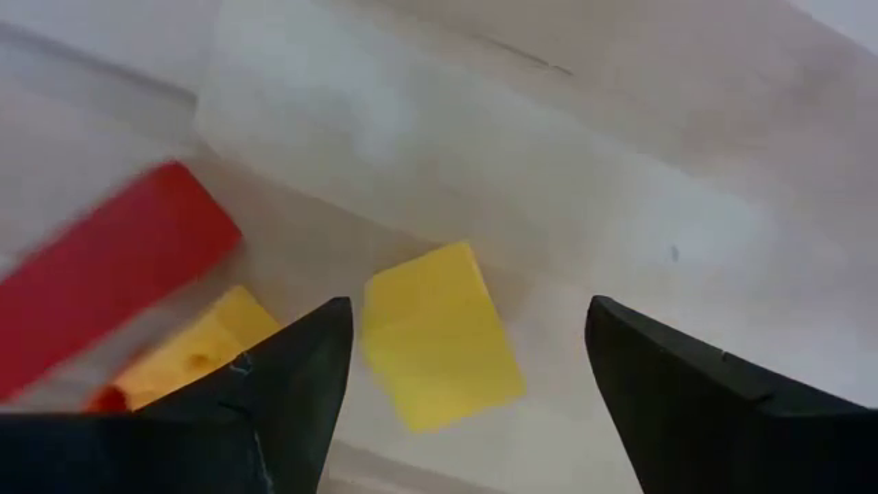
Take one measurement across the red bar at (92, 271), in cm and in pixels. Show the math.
True span ≈ 2.5 cm
Opposite edges: (66, 230), (124, 321)
Span in the image = √((124 - 66)² + (321 - 230)²) = 108 px
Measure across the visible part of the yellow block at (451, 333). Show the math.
True span ≈ 2.9 cm
Opposite edges: (372, 366), (497, 315)
Span in the image = √((497 - 372)² + (366 - 315)²) = 135 px
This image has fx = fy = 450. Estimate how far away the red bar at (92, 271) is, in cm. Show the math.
Depth = focal length × true span / span in the image = 450 × 2.5 / 108 = 10.4 cm
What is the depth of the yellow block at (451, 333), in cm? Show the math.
Depth = focal length × true span / span in the image = 450 × 2.9 / 135 = 9.7 cm
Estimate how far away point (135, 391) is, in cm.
10.6
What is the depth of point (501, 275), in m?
0.127
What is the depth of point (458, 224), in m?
0.121
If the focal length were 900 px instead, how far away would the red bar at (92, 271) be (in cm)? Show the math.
Depth = focal length × true span / span in the image = 900 × 2.5 / 108 = 20.8 cm
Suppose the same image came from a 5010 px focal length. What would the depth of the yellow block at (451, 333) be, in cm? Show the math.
Depth = focal length × true span / span in the image = 5010 × 2.9 / 135 = 107.6 cm
